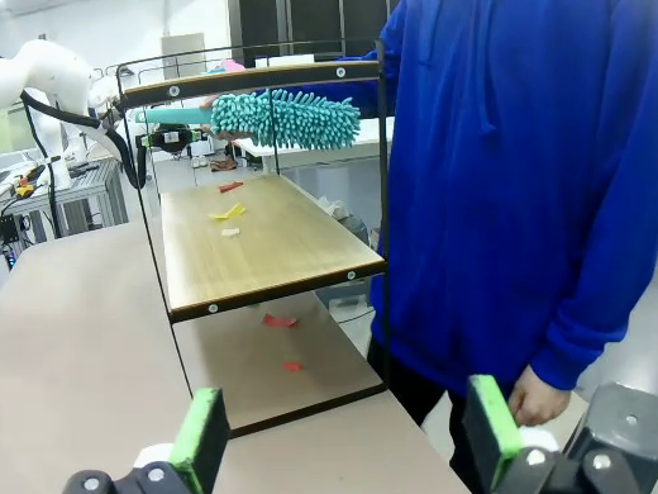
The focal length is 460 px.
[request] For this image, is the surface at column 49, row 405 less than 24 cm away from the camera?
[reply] no
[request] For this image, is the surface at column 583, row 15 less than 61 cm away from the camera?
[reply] yes
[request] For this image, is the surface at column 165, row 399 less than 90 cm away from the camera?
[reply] yes
